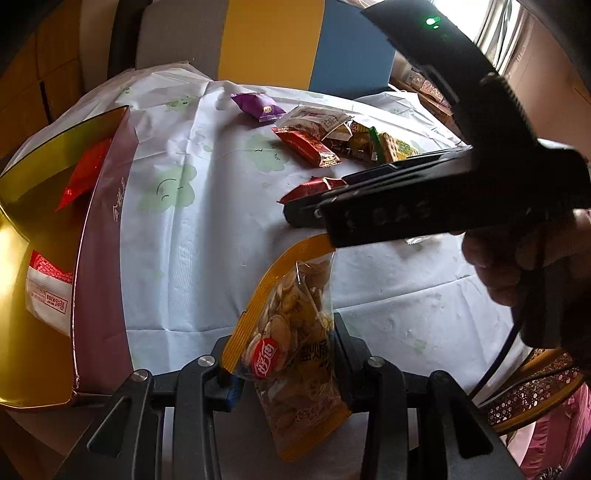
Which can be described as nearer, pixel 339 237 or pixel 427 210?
pixel 427 210

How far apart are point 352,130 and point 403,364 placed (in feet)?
0.817

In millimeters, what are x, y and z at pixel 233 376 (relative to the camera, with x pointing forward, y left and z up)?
(75, 21, -44)

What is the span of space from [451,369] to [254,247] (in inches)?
6.99

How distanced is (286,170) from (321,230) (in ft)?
0.249

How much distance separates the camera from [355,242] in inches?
3.30

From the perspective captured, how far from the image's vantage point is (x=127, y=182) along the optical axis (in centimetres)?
15.8

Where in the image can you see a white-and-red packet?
(48, 291)

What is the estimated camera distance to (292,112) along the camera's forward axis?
0.793ft

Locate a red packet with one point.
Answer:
(84, 174)

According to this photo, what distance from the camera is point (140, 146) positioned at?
189mm

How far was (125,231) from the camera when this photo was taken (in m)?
0.136

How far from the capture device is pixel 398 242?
18.4cm

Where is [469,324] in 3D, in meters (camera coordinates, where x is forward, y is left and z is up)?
(0.153, -0.163, -0.060)

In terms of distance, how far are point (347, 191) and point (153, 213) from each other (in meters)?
0.141

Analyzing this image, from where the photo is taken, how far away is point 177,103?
0.836ft

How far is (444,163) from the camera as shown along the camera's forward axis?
0.063 m

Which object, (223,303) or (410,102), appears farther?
(410,102)

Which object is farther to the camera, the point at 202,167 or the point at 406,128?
the point at 406,128
